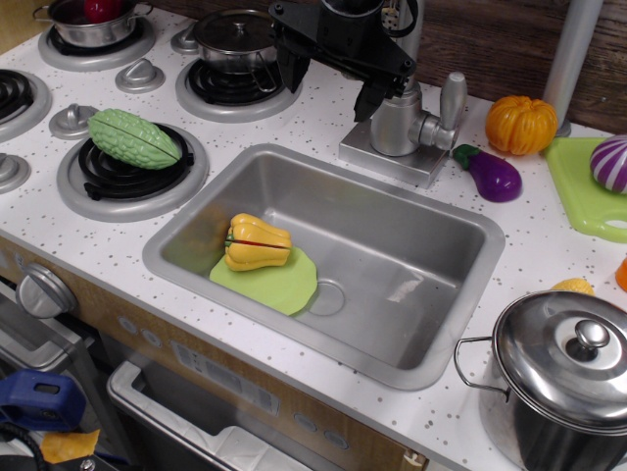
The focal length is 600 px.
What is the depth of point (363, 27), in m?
0.35
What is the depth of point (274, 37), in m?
0.41
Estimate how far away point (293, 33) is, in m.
0.39
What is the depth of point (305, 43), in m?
0.41
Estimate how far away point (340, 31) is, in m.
0.37
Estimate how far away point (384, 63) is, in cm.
39.0
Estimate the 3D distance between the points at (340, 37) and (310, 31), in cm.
2.9
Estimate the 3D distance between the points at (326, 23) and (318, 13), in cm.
3.7
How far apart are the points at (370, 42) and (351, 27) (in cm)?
4.9
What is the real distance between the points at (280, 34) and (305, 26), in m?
0.02
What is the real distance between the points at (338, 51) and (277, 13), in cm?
4.9
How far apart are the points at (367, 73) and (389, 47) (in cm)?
2.3
